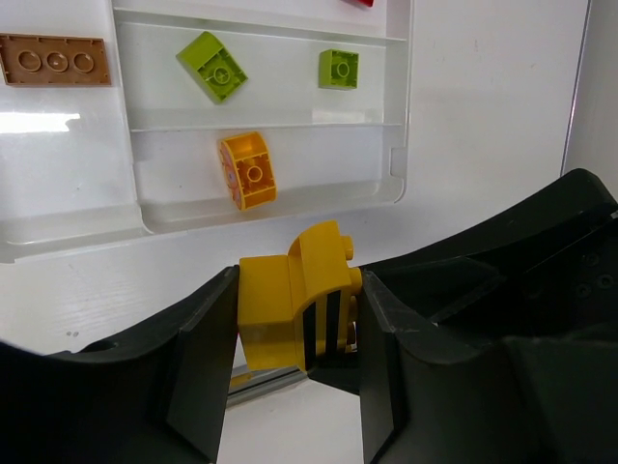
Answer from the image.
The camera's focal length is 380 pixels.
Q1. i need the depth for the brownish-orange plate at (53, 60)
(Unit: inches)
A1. ~10.3 inches

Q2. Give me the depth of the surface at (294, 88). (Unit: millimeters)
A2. ~358 millimeters

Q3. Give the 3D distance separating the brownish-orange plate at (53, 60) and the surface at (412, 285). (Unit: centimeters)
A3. ~28.3 centimeters

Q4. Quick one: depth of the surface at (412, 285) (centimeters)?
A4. ~16.9 centimeters

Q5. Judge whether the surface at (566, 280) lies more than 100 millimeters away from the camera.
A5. yep

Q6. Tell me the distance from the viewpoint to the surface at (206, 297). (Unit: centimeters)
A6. ~11.0 centimeters

